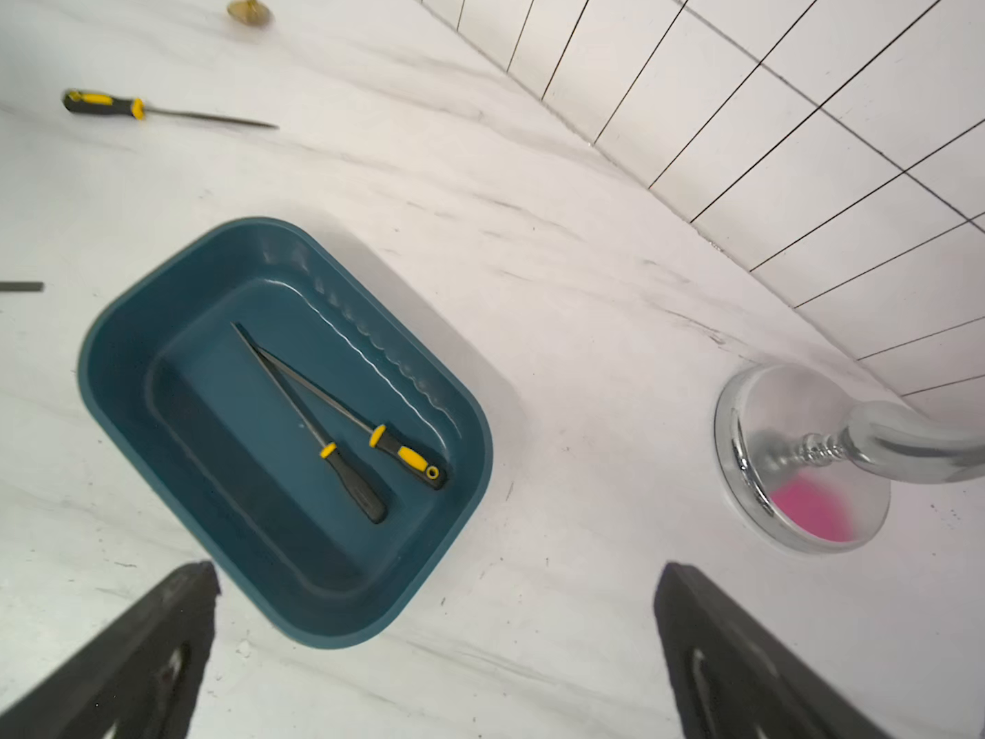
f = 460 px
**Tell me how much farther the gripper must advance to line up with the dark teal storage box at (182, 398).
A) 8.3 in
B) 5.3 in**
A)

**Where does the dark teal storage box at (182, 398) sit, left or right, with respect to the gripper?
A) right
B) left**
B)

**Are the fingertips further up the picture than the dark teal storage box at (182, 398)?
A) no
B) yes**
A)

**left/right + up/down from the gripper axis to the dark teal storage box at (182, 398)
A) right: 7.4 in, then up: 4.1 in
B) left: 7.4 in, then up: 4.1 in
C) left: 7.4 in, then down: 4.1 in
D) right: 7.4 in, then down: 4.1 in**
C)

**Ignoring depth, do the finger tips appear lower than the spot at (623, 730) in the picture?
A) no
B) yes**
A)

